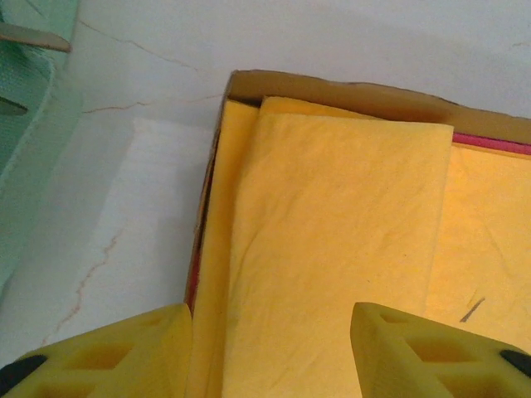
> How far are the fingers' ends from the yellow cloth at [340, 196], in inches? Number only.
2.7
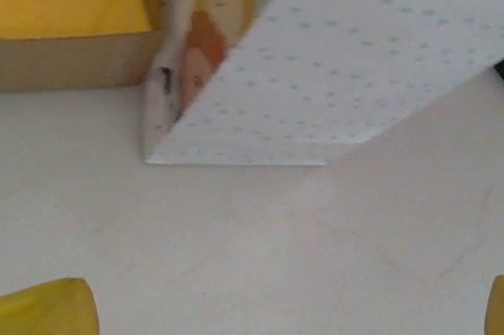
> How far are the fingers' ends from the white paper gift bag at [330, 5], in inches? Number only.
4.4
